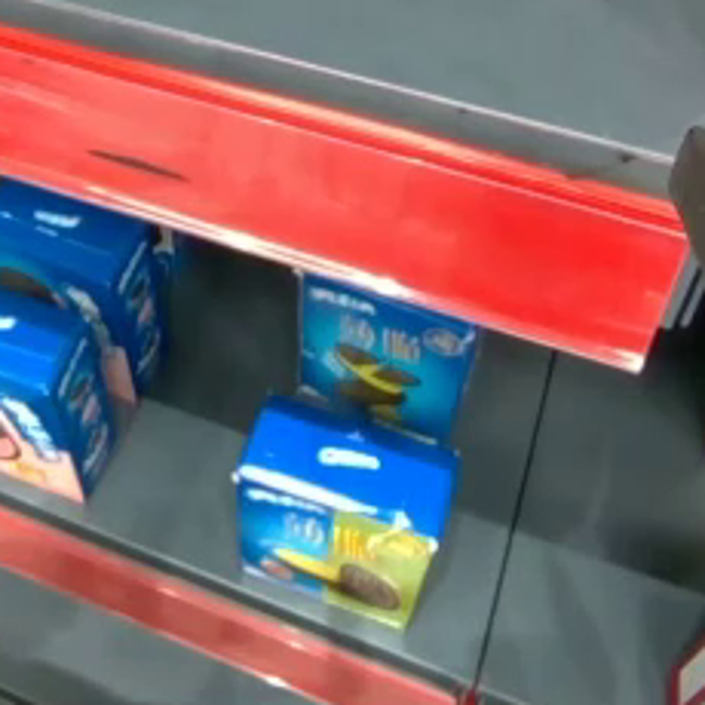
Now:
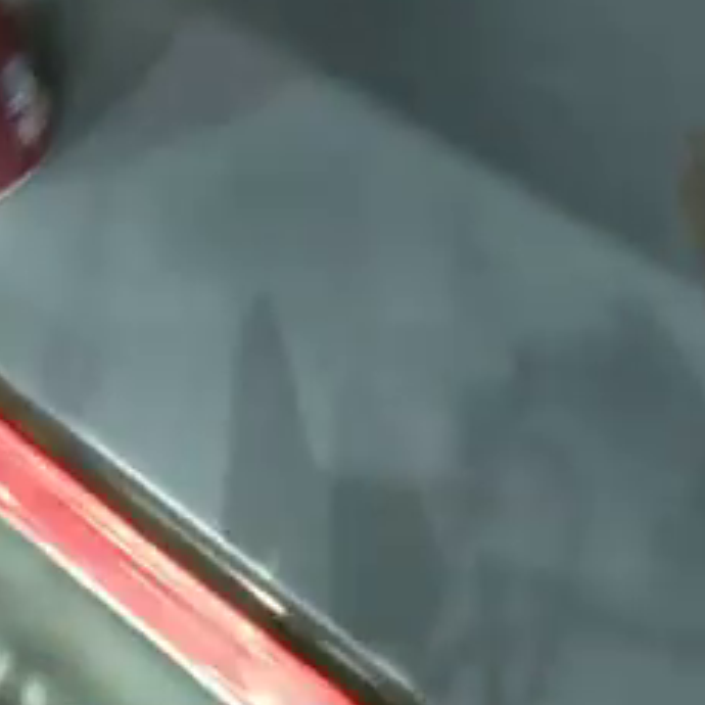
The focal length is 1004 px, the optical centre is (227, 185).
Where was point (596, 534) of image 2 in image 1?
out of view
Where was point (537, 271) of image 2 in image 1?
out of view
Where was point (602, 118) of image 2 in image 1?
out of view
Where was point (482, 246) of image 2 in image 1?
out of view
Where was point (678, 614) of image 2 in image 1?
out of view
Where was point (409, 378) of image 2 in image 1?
out of view
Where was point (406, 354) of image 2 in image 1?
out of view
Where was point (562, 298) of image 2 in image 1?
out of view
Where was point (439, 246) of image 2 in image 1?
out of view
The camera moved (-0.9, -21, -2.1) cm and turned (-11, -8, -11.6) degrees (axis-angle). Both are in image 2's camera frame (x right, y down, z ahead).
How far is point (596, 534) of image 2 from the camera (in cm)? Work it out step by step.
Match in image 1: out of view, so can't triangulate
Depth ≈ 27.2 cm
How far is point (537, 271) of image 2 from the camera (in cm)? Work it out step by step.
Match in image 1: out of view, so can't triangulate
Depth ≈ 31.2 cm
